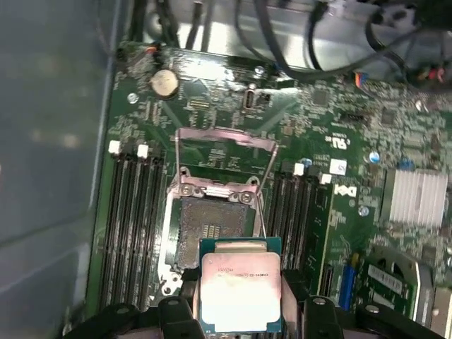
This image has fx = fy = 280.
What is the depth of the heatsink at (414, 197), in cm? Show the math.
True span: about 5.0 cm
Opposite edges: (384, 193), (444, 202)
Span in pixels = sqrt((444 - 384)^2 + (202 - 193)^2) = 61 px
Distance from the camera = focal length * true span / span in pixels = 280 * 5.0 / 61 = 23.0 cm
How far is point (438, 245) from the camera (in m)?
0.232
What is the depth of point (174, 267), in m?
0.217
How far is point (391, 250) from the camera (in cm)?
18.6
